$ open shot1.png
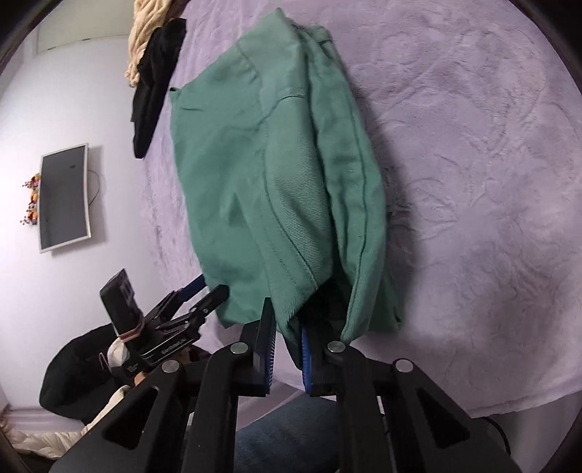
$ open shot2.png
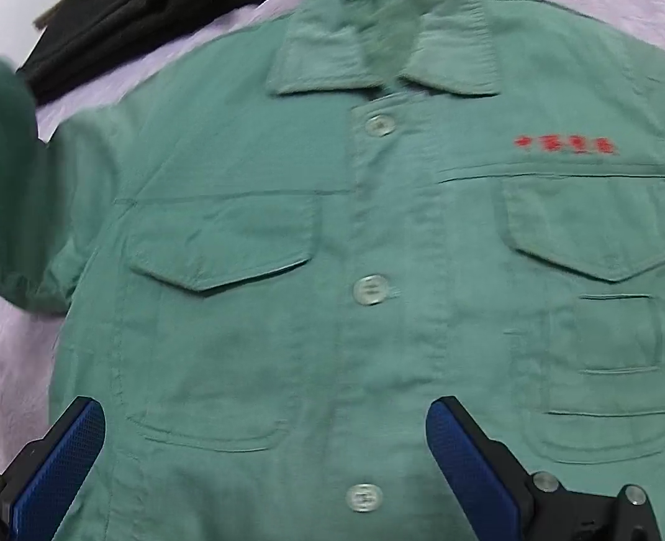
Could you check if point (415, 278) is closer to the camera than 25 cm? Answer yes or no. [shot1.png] Yes.
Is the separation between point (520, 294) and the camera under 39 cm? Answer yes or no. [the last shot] Yes.
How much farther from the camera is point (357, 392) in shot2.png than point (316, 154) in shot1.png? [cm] 9.4 cm.
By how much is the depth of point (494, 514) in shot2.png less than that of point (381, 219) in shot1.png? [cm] 2.7 cm.
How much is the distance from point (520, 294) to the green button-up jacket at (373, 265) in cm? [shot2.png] 8.4 cm.
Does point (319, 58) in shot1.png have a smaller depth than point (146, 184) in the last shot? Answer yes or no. Yes.
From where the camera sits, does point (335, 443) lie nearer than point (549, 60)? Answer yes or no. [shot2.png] Yes.
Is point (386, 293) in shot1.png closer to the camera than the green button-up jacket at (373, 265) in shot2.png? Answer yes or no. Yes.
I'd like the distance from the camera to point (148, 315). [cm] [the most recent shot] 23.5 cm.
